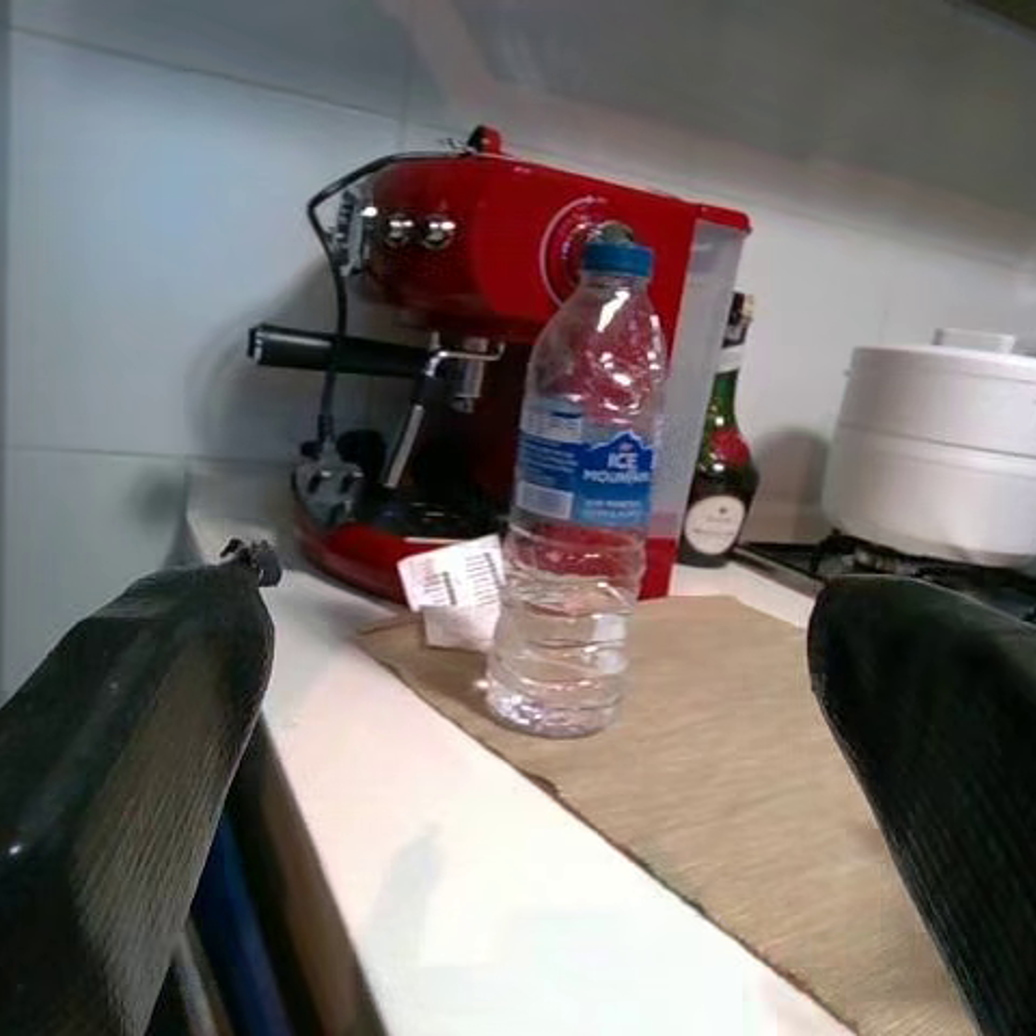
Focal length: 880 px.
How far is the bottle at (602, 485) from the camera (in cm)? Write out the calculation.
Actual span ~ 5.9 cm
Endpoints: (516, 472), (652, 493)
Apparent span = sqrt((652 - 516)**2 + (493 - 472)**2) = 138 px
Depth = focal length * actual span / apparent span = 880 * 5.9 / 138 = 37.6 cm
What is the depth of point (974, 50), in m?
0.922
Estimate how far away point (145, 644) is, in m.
0.072
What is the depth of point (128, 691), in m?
0.066
